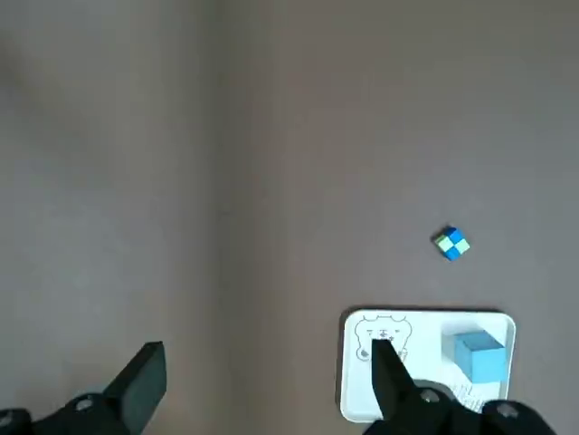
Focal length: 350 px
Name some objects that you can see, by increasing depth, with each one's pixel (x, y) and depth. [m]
blue cube: [482, 359], 0.573 m
blue white checkered cube: [451, 242], 0.589 m
white tray: [422, 339], 0.633 m

